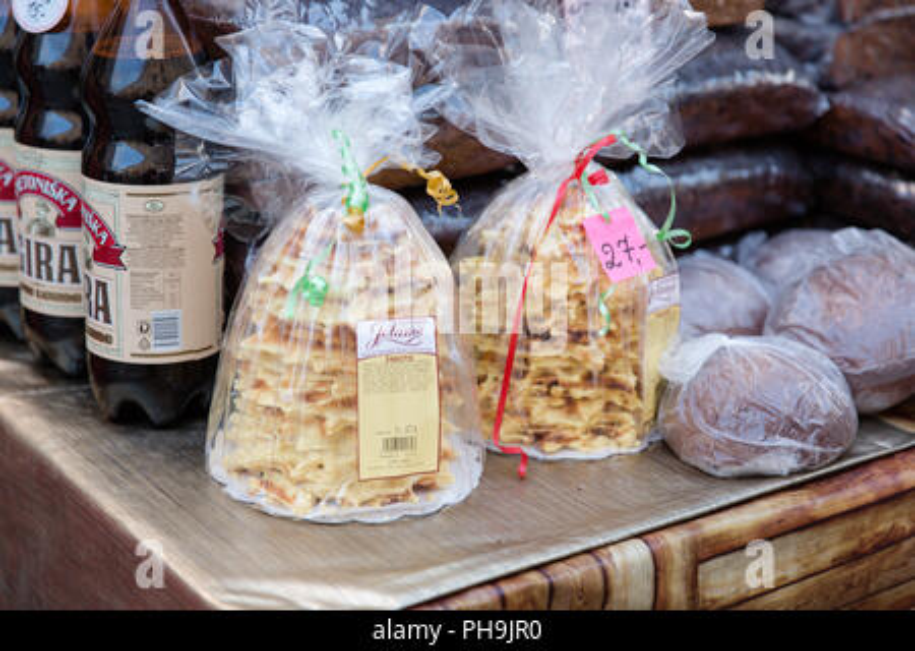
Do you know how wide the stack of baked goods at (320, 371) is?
0.6 ft
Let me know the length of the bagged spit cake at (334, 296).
1.2 ft
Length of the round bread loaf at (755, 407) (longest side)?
0.5 ft
